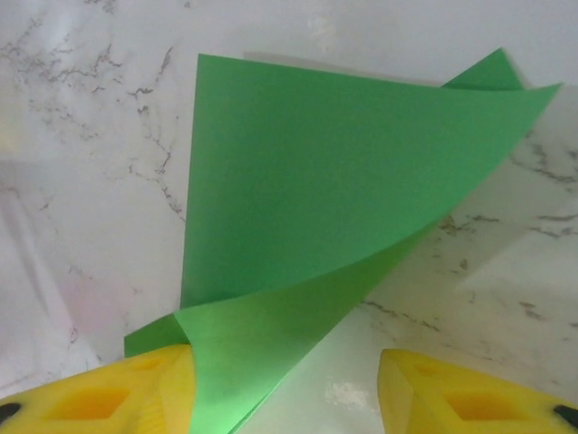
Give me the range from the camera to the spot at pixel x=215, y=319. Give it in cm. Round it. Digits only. 11
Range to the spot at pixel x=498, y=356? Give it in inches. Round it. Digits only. 3
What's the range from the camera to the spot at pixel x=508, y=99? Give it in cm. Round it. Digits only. 8
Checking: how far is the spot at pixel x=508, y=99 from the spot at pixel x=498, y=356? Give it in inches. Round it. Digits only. 2
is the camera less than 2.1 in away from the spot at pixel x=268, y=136 no
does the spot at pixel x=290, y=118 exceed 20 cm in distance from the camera no
